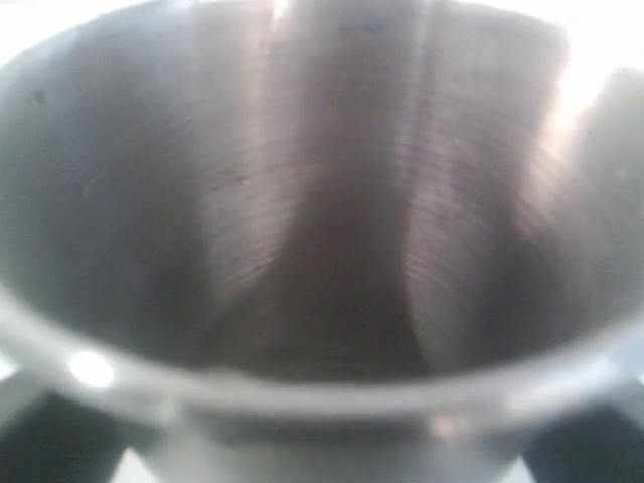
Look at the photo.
* **line length the surface at (553, 457) to the surface at (620, 430):** 1.5 cm
* **line length the surface at (33, 437) to the surface at (584, 451):** 7.5 cm
* **the surface at (553, 457) distance from viewpoint:** 8.1 cm
* **measured depth of the surface at (620, 430):** 6.9 cm
* **range to the surface at (584, 451):** 7.2 cm
